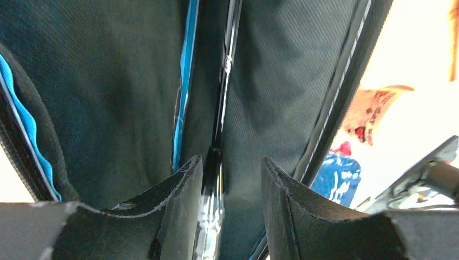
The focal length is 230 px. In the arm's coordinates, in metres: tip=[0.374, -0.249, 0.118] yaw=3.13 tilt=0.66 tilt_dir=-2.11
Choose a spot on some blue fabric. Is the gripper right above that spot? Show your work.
Blue fabric: pixel (191, 17)
Going straight down, the gripper lands at: (194, 116)
Gap right in the picture ≈ 0.001 m
Gap up in the picture ≈ 0.094 m
Picture right, in the arm's axes = (cos(yaw), sin(yaw)) = (cos(3.13), sin(3.13)) = (-1.000, 0.012)
Picture up, in the arm's axes = (-sin(yaw), cos(yaw)) = (-0.012, -1.000)
Move = gap right * picture right + gap up * picture up = 0.001 * (-1.000, 0.012) + 0.094 * (-0.012, -1.000) = (-0.002, -0.094) m
New position = tip + move = (0.374, -0.249) + (-0.002, -0.094) = (0.372, -0.343) m
Length of the move = sqrt((-0.002)^2 + (-0.094)^2) = 0.094 m
Lined up (within 0.02 m)? 0.094 >= 0.02, so no
